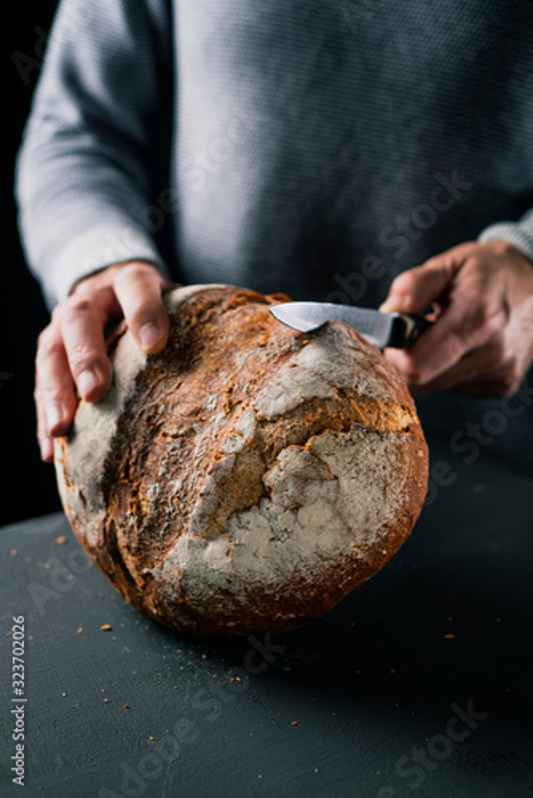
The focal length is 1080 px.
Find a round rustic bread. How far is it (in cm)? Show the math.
Pixel: (241, 468)
Edges: (66, 509), (420, 426)
Apparent size = sqrt((420 - 66)^2 + (509 - 426)^2) = 364 px
Physical size: about 25.5 cm
Depth = focal length * physical size / apparent size = 1080 * 25.5 / 364 = 75.7 cm
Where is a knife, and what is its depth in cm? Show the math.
Pixel: (355, 319)
Edges: (270, 308), (423, 331)
Apparent size = sqrt((423 - 270)^2 + (331 - 308)^2) = 155 px
Physical size: about 12.0 cm
Depth = focal length * physical size / apparent size = 1080 * 12.0 / 155 = 83.6 cm
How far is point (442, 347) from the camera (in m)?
0.896
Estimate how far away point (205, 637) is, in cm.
78.8
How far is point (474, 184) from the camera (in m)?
1.026
